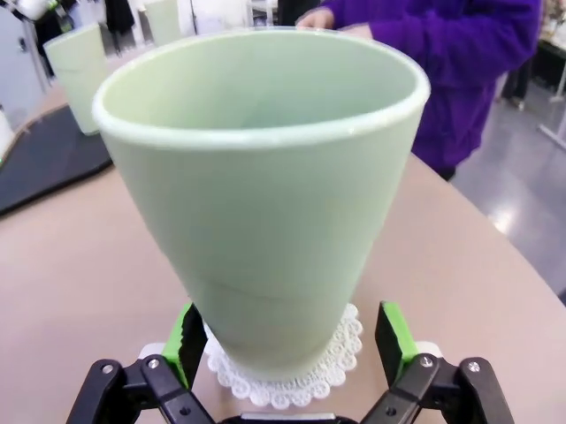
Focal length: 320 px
what depth is the cup at [265, 193] at
1. 2 inches
2. 4 inches
1
Say the depth of the coaster at [336, 353].
1. 5 inches
2. 7 inches
3. 10 inches
4. 3 inches
2
How far into the scene is the spot at [532, 245], counting from the camera?
1. 13 inches
2. 53 inches
3. 26 inches
4. 110 inches
2
Which one's nearer, the spot at [478, 271] or the spot at [204, 61]?
1. the spot at [478, 271]
2. the spot at [204, 61]
2
checking depth order, the spot at [504, 252] or the spot at [172, 404] nearer the camera?
1. the spot at [172, 404]
2. the spot at [504, 252]
1
